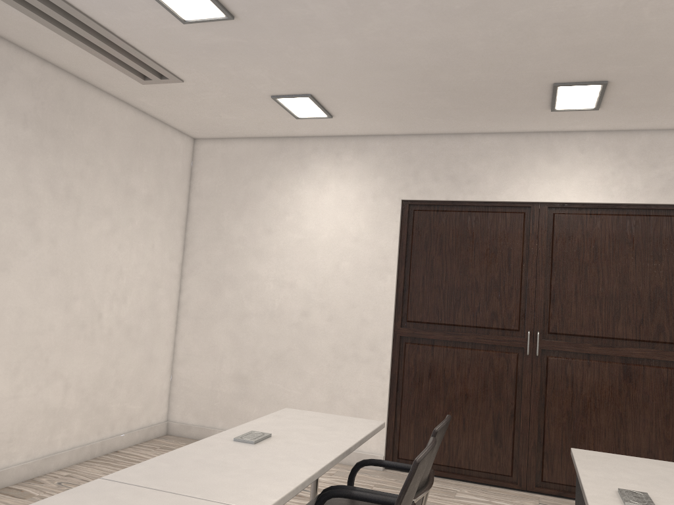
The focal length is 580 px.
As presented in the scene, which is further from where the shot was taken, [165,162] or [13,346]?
[165,162]

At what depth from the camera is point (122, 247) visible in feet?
16.2

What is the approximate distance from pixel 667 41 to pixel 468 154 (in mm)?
2004

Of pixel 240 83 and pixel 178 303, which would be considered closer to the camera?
pixel 240 83

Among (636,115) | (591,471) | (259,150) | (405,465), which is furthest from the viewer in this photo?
(259,150)

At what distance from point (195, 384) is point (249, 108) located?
2674mm

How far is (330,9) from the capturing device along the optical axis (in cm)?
308

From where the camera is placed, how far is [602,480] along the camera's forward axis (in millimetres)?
2283

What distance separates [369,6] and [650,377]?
347 centimetres

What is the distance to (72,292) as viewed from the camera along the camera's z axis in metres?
4.43

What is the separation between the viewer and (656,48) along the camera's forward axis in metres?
3.24

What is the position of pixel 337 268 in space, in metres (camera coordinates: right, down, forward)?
(0.00, 0.14, 5.29)

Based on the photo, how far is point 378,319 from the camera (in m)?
5.12

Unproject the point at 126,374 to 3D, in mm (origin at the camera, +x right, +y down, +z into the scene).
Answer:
(-1828, 1059, 5074)

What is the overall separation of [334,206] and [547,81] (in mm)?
2198

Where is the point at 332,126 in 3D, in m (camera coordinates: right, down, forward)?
(-0.04, -1.11, 5.14)

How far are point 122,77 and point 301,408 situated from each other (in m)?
3.12

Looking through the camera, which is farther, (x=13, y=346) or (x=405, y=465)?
(x=13, y=346)

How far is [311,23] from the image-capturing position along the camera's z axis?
3.24 metres

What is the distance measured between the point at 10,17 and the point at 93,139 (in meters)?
1.22

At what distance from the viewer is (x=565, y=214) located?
188 inches

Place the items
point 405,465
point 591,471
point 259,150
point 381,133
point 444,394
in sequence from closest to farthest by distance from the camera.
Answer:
1. point 591,471
2. point 405,465
3. point 444,394
4. point 381,133
5. point 259,150

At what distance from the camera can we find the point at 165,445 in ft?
17.2
